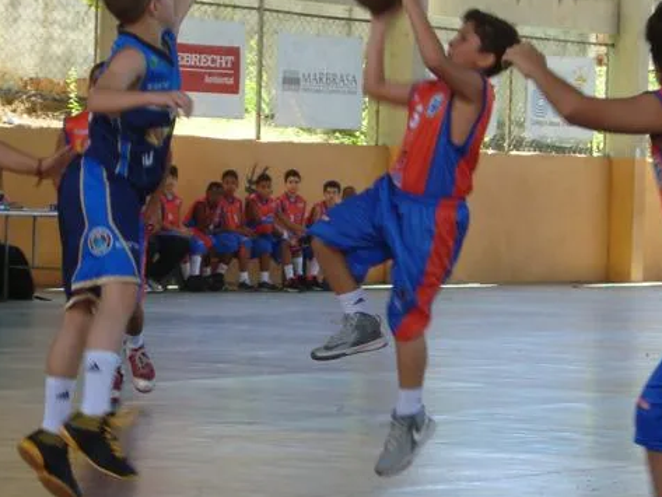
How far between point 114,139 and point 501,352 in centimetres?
840

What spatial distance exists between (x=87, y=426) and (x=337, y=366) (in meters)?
6.26

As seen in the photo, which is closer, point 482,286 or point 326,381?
point 326,381

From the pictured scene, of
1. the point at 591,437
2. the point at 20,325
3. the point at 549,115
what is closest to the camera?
the point at 591,437

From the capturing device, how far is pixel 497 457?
9.17 metres

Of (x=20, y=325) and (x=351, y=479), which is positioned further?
(x=20, y=325)

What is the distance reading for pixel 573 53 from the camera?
108ft

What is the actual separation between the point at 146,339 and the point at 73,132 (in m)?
6.61

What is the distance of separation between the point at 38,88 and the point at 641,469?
703 inches

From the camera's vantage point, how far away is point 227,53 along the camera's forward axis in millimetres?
26821

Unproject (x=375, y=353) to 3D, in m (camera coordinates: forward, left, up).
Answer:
(15.24, -0.32, -0.75)

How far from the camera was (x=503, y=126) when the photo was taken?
32.4 metres

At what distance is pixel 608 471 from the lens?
8.78 m

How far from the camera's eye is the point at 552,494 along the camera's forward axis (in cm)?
802

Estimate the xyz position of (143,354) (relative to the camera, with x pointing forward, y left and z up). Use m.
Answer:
(11.47, 1.01, -0.57)

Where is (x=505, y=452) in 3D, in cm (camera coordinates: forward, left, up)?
(932, -76, -89)

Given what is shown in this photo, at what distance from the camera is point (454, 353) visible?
15602 millimetres

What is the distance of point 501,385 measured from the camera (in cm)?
1283

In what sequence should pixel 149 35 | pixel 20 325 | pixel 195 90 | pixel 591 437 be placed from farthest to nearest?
pixel 195 90
pixel 20 325
pixel 591 437
pixel 149 35

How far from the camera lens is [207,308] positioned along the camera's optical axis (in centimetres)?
2099

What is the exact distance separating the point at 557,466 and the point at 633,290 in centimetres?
2152

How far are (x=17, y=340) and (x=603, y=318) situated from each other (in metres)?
7.76

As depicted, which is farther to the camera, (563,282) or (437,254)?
(563,282)
